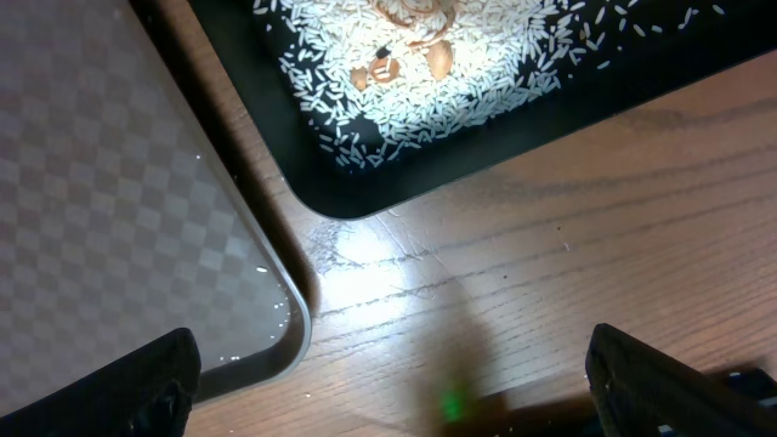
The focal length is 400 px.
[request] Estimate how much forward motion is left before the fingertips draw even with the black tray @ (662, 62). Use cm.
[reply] 11.6 centimeters
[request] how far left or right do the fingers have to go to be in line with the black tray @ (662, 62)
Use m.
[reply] right: 0.123 meters
